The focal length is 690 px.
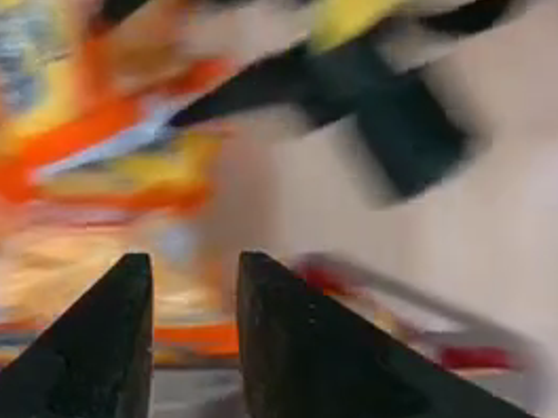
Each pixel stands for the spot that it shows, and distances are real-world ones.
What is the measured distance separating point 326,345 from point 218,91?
0.186 metres

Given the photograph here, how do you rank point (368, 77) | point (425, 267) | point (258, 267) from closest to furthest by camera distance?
point (258, 267), point (368, 77), point (425, 267)

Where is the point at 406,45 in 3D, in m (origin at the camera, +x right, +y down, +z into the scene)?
(0.035, -0.047, 0.206)

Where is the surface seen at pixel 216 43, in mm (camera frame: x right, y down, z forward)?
(-40, -107, 436)

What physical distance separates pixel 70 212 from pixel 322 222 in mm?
180

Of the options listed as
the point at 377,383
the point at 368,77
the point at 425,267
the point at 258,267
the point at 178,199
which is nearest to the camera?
the point at 377,383

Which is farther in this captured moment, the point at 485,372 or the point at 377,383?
the point at 485,372

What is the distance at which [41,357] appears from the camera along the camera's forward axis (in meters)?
0.067

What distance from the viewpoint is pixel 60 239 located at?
0.918 ft

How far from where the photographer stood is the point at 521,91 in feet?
1.764

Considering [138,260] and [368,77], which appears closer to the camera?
[138,260]

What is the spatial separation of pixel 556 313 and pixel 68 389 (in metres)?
0.455

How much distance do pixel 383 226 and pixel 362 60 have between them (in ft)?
0.812

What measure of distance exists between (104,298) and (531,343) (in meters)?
0.413

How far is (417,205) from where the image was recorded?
0.458 m

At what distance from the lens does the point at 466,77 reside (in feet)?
1.707

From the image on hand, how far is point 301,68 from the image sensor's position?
21.7 centimetres

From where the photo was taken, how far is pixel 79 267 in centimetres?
27.8

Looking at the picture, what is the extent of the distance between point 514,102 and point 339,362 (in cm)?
49.4

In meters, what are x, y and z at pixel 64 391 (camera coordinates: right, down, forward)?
(-0.020, 0.017, 0.061)

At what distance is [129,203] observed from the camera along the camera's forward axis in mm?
293

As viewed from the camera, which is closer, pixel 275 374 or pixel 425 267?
pixel 275 374

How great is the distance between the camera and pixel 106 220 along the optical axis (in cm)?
28.8
